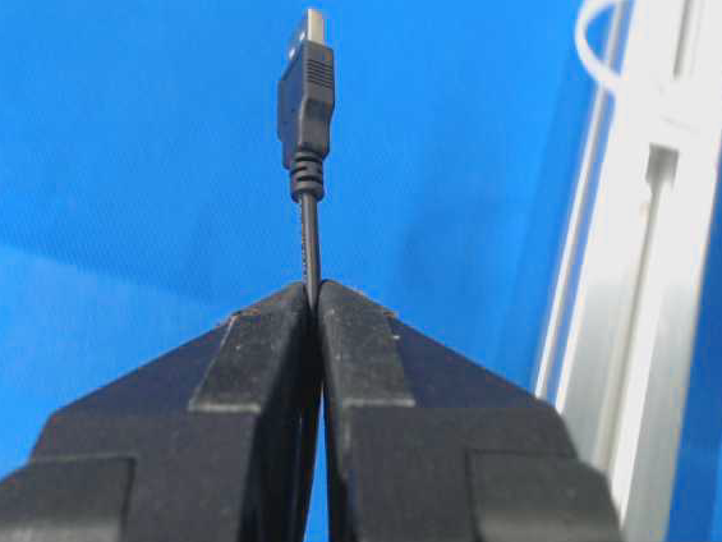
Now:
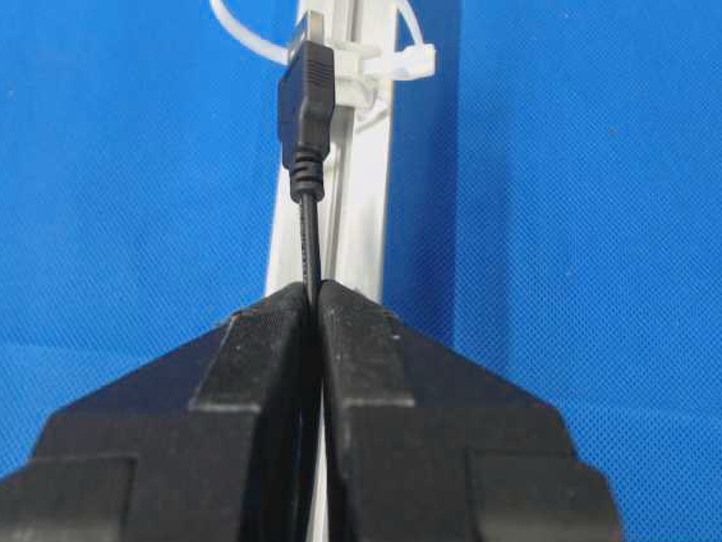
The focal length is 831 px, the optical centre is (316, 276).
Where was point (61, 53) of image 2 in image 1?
[345, 15]
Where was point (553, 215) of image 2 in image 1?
out of view
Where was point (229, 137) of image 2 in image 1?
[514, 135]
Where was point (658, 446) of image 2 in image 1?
out of view
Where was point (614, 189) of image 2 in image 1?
out of view
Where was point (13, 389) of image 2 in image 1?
hidden
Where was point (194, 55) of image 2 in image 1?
[484, 40]
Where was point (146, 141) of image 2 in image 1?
[426, 125]
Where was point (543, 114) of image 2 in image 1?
out of view
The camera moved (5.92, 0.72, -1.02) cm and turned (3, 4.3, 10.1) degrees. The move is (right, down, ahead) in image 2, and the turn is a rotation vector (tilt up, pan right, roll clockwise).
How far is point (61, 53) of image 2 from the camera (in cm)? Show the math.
Same point in image 1: (345, 15)
Lens distortion: small
With the camera's turn undone = (345, 15) rotated by (-3, -4.3, -10.1) degrees = (241, 66)
Disparity in x = 241 - 61 = 180 px
Pixels from centre = 241 - 316 = -75 px
Depth = (focal length * move right - pixels from centre * move ahead) / disparity = (831 * 5.92 - (-75) * (-1.02)) / 180 = (4919.52 - 76.5) / 180 = 4843.02 / 180 = 26.9 cm
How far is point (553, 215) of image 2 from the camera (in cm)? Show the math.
Same point in image 1: out of view, so can't triangulate
Estimated depth ≈ 24.8 cm
